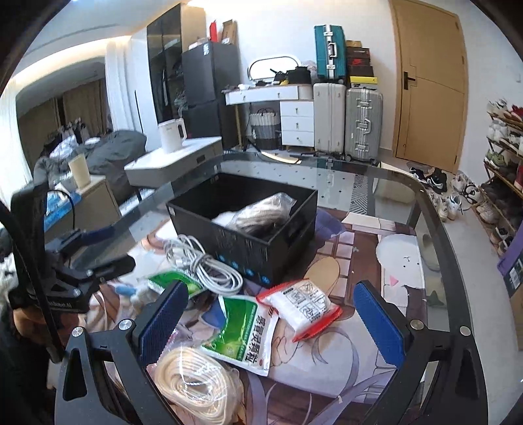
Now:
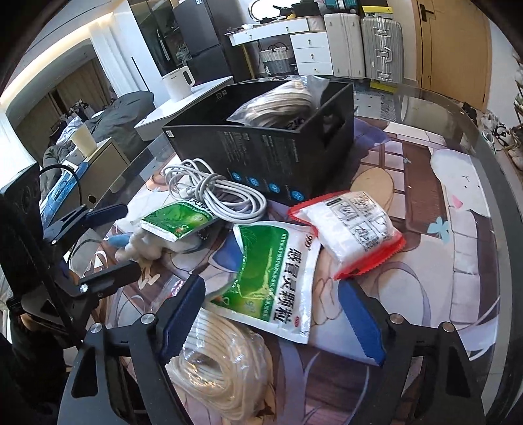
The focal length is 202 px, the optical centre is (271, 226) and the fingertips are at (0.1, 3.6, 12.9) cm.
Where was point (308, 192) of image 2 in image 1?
[272, 279]
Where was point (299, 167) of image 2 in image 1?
[267, 264]
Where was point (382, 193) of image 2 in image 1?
[329, 278]
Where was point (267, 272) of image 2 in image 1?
[242, 329]
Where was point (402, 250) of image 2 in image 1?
[338, 319]
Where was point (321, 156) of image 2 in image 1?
[285, 253]
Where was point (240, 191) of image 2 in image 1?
[224, 270]
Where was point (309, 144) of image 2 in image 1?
[276, 249]
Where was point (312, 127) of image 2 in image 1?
[279, 238]
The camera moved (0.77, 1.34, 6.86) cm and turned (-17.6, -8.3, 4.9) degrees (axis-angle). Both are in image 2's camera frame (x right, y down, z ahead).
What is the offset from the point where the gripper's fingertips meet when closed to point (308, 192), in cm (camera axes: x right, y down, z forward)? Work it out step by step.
Same point in image 1: (272, 279)
Lens distortion: too large to triangulate
Depth ~ 14.6 cm
Right of the camera = (x - centre x) * depth / focal length = (308 - 271) * 14.6 / 202 = 2.7 cm
Down from the camera = (y - centre y) * depth / focal length = (192 - 226) * 14.6 / 202 = -2.5 cm
Offset = (right, down, depth) - fingertips = (2.7, -2.5, 14.6) - (0.1, 3.6, 12.9) = (2.6, -6.1, 1.7) cm
Between the fingers? no
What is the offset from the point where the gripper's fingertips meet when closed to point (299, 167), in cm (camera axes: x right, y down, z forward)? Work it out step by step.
Same point in image 1: (267, 264)
Lens distortion: too large to triangulate
Depth ~ 12.8 cm
Right of the camera = (x - centre x) * depth / focal length = (299 - 271) * 12.8 / 202 = 1.8 cm
Down from the camera = (y - centre y) * depth / focal length = (167 - 226) * 12.8 / 202 = -3.7 cm
Offset = (right, down, depth) - fingertips = (1.8, -3.7, 12.8) - (0.1, 3.6, 12.9) = (1.7, -7.3, -0.1) cm
Between the fingers? no
